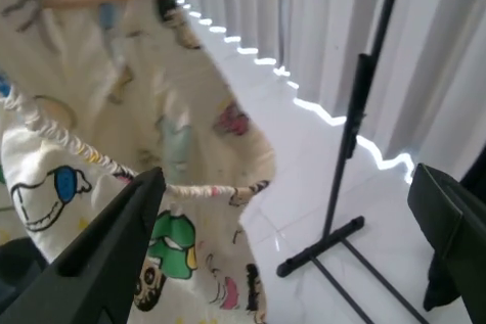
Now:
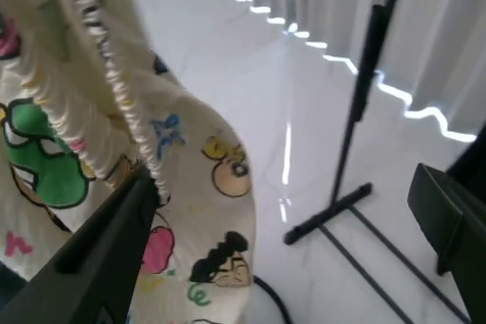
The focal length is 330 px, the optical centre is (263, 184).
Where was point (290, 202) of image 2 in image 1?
[283, 235]
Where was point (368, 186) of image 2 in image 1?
[361, 219]
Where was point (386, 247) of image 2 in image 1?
[377, 280]
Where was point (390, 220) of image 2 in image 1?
[381, 253]
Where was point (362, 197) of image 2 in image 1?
[354, 230]
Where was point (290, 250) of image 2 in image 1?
[283, 283]
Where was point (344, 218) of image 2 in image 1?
[337, 251]
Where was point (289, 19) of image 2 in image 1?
[279, 60]
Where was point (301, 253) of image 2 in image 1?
[294, 286]
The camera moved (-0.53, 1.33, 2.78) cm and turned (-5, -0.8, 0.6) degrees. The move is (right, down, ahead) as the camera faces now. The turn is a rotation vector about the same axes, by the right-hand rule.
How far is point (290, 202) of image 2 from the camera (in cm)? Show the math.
Same point in image 1: (283, 235)
Lens distortion: small
With the camera's turn undone = (283, 235) rotated by (5, 0.8, -0.6) degrees = (288, 206)
Shift in y = 206 - 202 = 4 px, too small to triangulate
Depth ≈ 126.7 cm
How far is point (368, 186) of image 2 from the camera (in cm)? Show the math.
Same point in image 1: (361, 219)
Lens distortion: small
With the camera's turn undone = (361, 219) rotated by (5, 0.8, -0.6) degrees = (366, 189)
Shift in y = 189 - 186 = 3 px, too small to triangulate
Depth ≈ 126.8 cm
